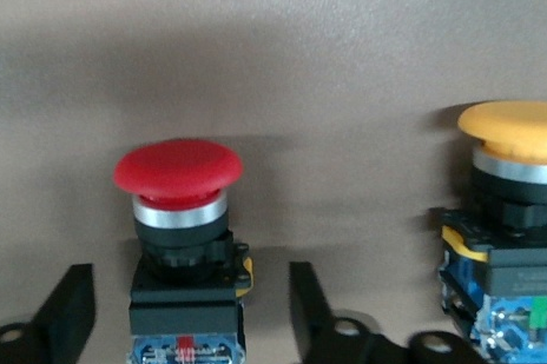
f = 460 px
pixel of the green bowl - no green bowl in view
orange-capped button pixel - (525, 207)
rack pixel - not in view
